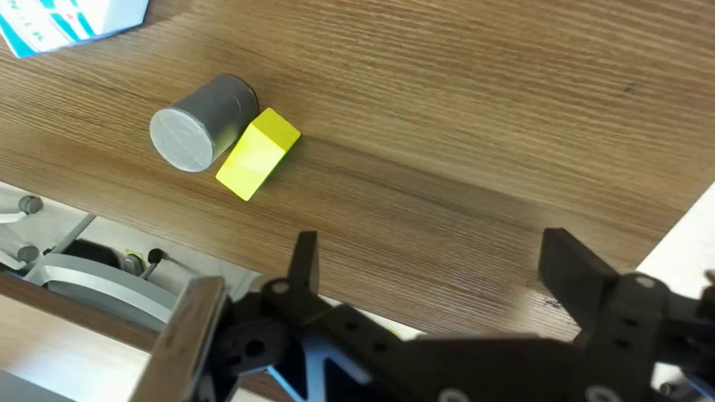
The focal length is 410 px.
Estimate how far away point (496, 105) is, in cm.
24.2
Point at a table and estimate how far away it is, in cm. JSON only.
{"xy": [503, 112], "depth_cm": 24.3}
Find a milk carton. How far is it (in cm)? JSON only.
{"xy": [72, 24], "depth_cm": 24.3}
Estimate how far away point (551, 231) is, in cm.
15.5
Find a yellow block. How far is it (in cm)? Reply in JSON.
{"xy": [257, 158], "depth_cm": 27.3}
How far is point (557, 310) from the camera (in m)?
0.311
